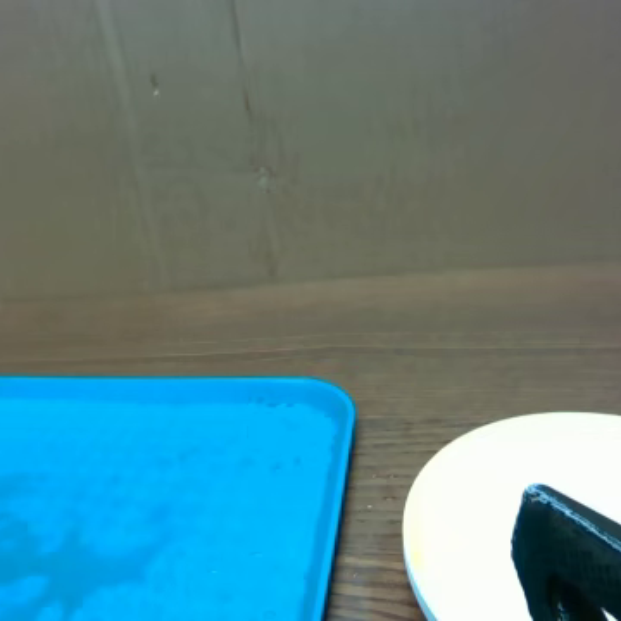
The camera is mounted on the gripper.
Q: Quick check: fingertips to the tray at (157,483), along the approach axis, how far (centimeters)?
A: 22.1 centimeters.
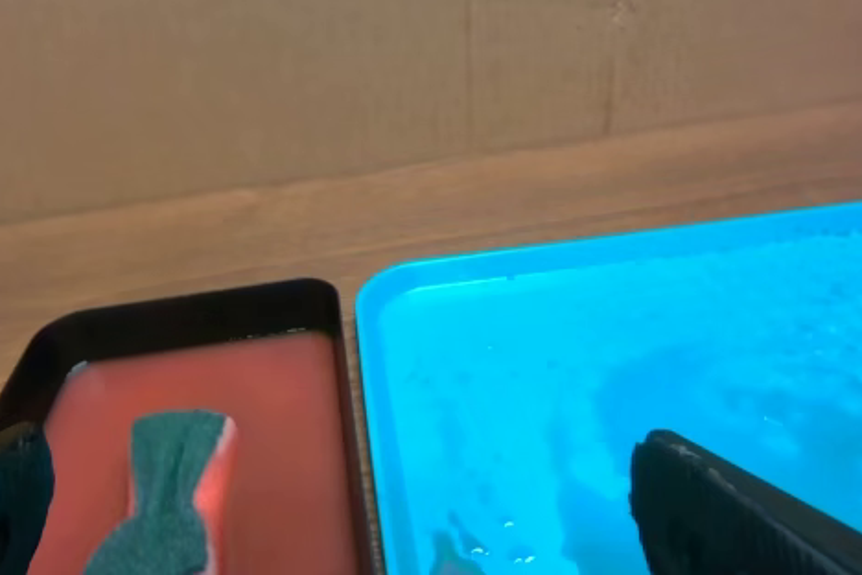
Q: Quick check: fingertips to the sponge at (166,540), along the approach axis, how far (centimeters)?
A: 9.4 centimeters.
